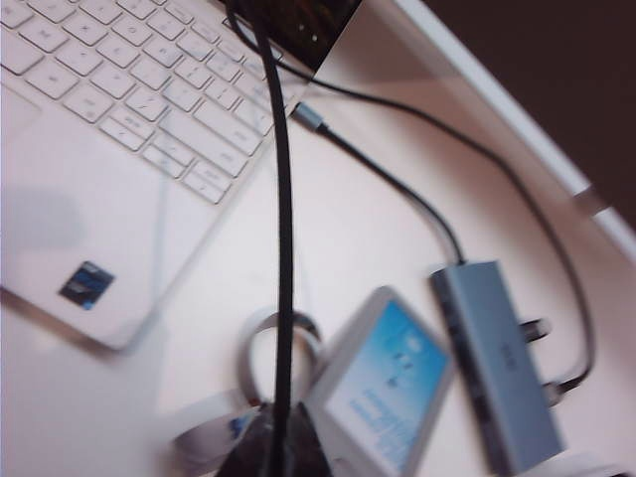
Checking: how far is the grey hub at pixel <497, 367> from my camera right now (centimetres)? Digits only.
26.8
Would the point at <154, 14> be more than 10 cm from the camera in this shot? Answer yes or no.
yes
Say the depth of the white card at pixel <389, 382>. (Unit: centimetres) Digits only.
23.3
How far does the camera sit from the point at <74, 437> (centimetres)? Digits only.
17.0
